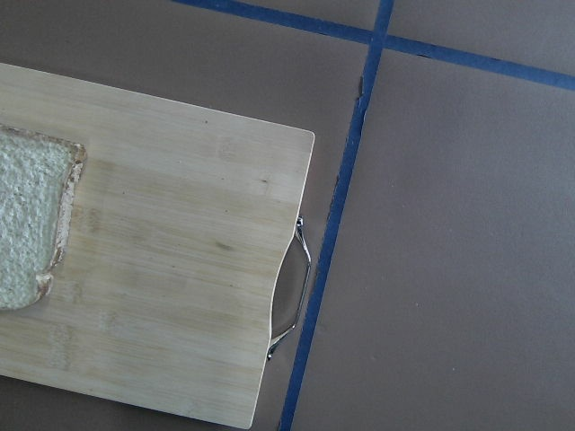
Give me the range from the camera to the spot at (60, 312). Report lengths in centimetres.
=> I'd estimate 32.9 cm.
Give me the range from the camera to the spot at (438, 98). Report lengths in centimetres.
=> I'd estimate 32.0 cm.
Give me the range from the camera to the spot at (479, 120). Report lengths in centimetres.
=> I'd estimate 32.2 cm.
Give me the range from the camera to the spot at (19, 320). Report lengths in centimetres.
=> I'd estimate 33.1 cm.
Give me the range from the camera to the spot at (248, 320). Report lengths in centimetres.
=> I'd estimate 32.9 cm.
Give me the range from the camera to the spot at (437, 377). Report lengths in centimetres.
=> I'd estimate 34.2 cm.
